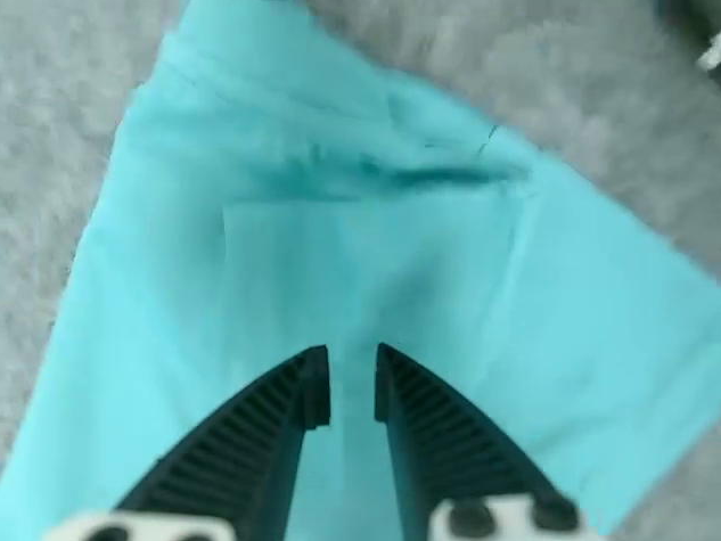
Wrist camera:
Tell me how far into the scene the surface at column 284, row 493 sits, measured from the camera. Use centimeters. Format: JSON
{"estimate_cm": 10}

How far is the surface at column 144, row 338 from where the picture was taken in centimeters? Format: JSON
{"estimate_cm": 18}

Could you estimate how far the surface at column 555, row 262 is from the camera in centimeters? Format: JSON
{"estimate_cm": 16}

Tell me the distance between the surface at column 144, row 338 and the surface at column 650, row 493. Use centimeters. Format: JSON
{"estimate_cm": 17}

